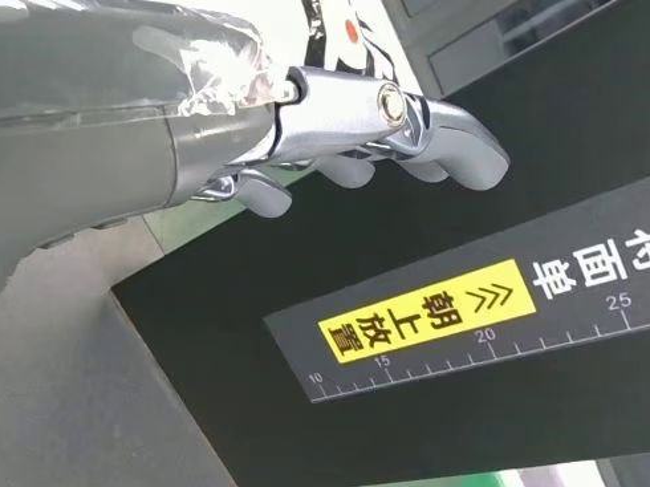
how wide the yellow label is? 1.9 cm
I want to know how far the yellow label is from the camera. 18.6 cm
